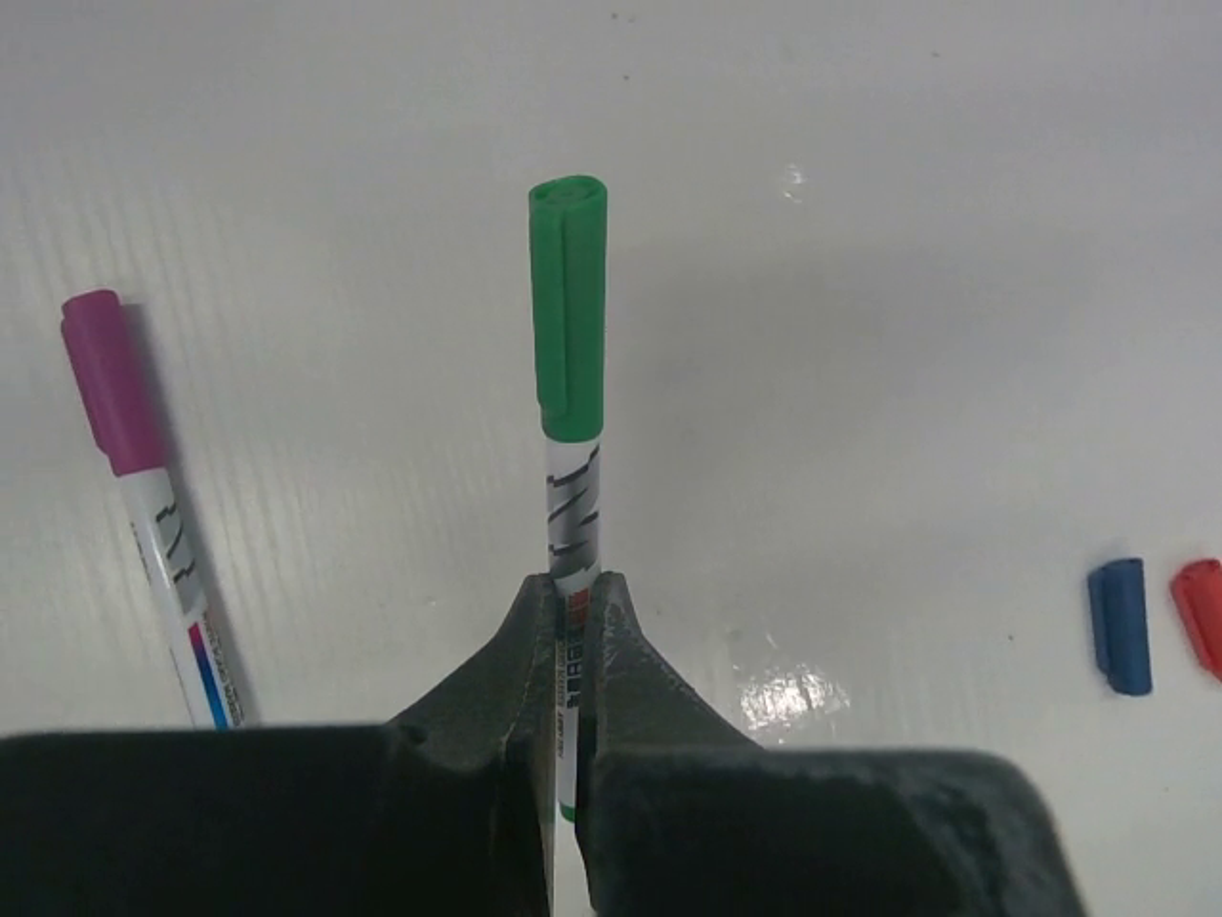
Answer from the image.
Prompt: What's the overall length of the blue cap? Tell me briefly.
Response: The longest measurement of the blue cap is around 4.1cm.

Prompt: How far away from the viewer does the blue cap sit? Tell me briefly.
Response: From the viewpoint of this photo, the blue cap is 22.4cm away.

